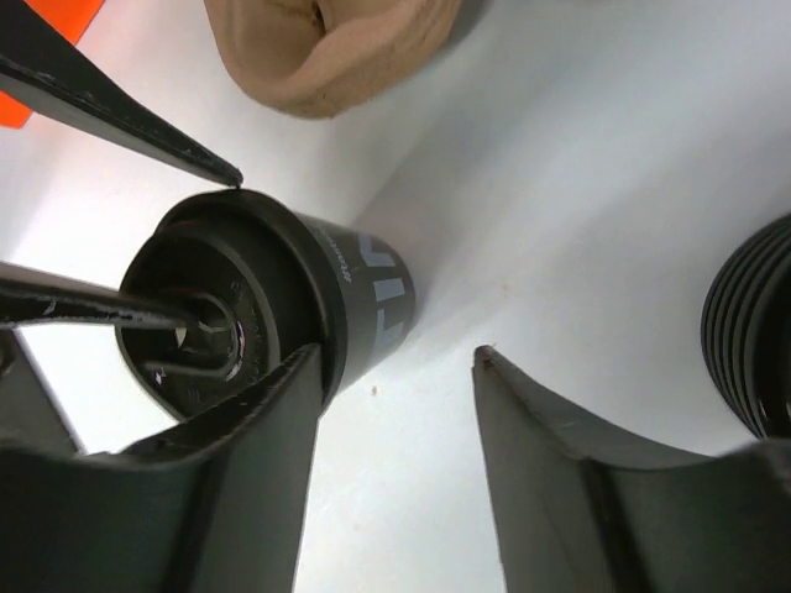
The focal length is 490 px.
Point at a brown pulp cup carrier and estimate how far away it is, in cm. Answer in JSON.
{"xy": [312, 58], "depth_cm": 17.9}
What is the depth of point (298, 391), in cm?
11.7
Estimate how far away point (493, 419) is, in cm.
12.3
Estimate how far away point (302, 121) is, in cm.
25.8
